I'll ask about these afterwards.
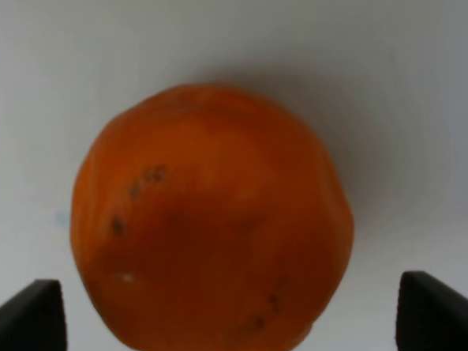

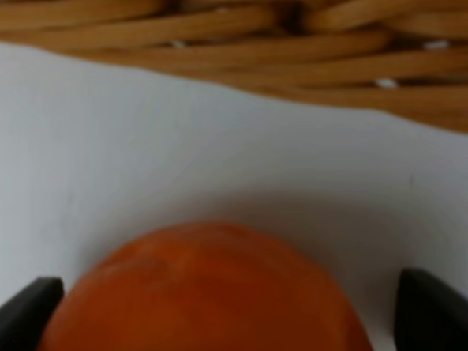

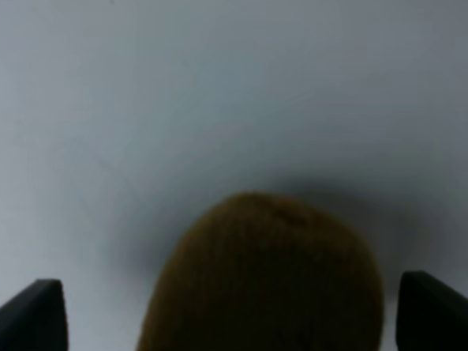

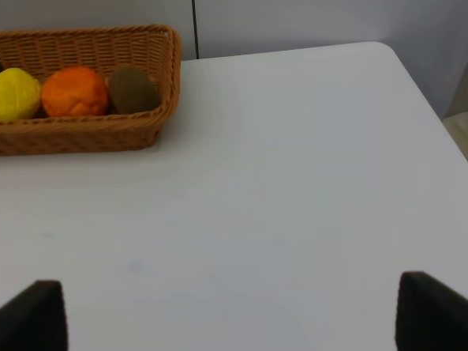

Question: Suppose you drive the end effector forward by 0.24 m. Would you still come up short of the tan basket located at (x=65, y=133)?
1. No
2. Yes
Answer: 2

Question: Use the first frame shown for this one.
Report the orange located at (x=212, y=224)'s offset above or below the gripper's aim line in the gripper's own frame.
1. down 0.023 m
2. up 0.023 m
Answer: 2

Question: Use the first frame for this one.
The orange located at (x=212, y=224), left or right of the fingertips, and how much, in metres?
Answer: left 0.005 m

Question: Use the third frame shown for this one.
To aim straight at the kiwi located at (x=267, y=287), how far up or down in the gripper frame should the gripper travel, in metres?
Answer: up 0.011 m

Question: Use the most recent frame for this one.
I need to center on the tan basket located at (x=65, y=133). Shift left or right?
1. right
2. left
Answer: 2

